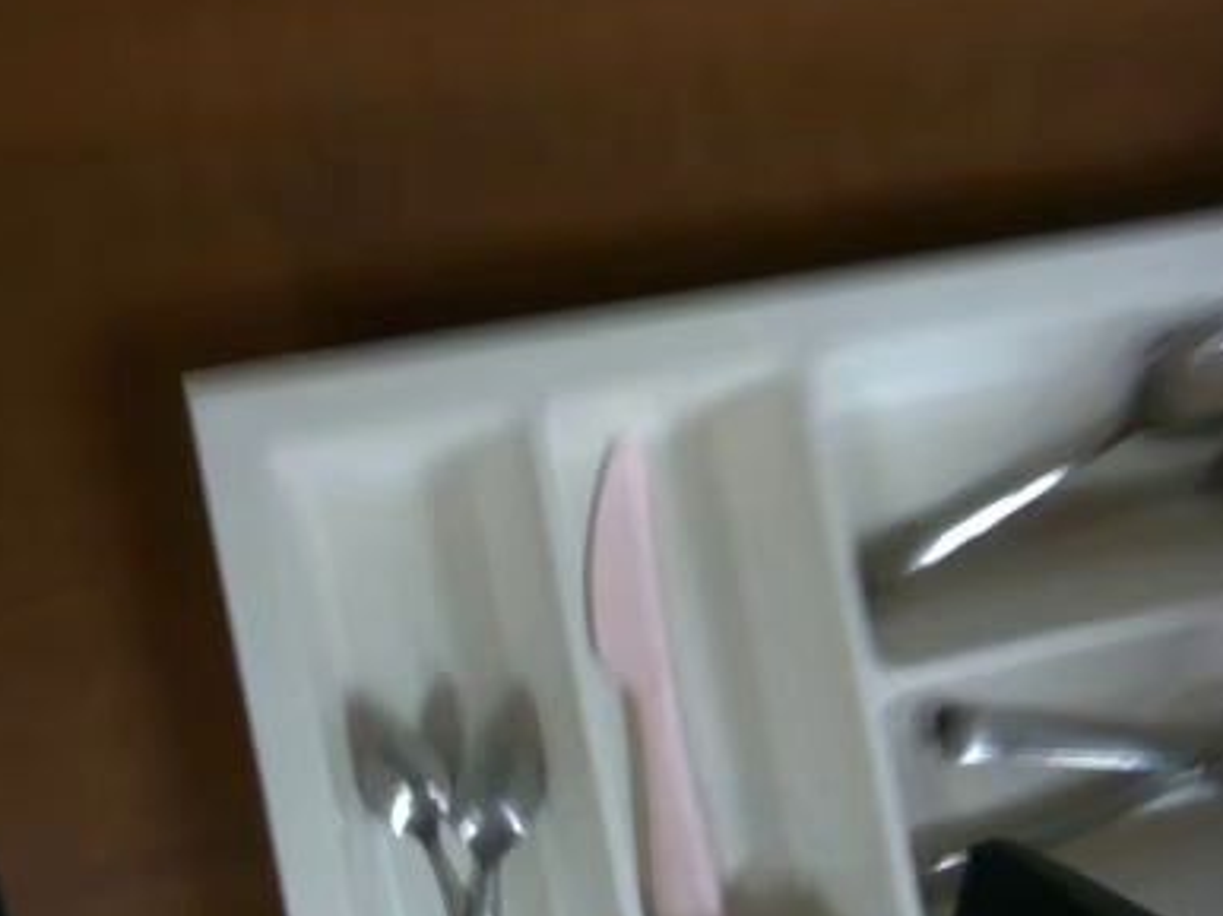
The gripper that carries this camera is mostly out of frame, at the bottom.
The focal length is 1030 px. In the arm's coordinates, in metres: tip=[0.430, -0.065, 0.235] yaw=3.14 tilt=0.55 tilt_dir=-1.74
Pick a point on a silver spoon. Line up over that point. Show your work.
Silver spoon: at (397, 765)
Spot straight below the gripper: (407, 700)
Error right in the picture ≈ -0.003 m
Error up in the picture ≈ -0.021 m
Picture right, in the arm's axes = (cos(yaw), sin(yaw)) = (cos(3.14), sin(3.14)) = (-1.000, 0.002)
Picture up, in the arm's axes = (-sin(yaw), cos(yaw)) = (-0.002, -1.000)
Move = error right × picture right + error up × picture up = -0.003 × (-1.000, 0.002) + (-0.021) × (-0.002, -1.000) = (0.003, 0.021) m
New position = tip + move = (0.430, -0.065) + (0.003, 0.021) = (0.433, -0.044) m
Length of the move = √(0.003² + 0.021²) = 0.021 m
Lined up before the move (within 0.02 m)? 0.021 ≥ 0.02, so no
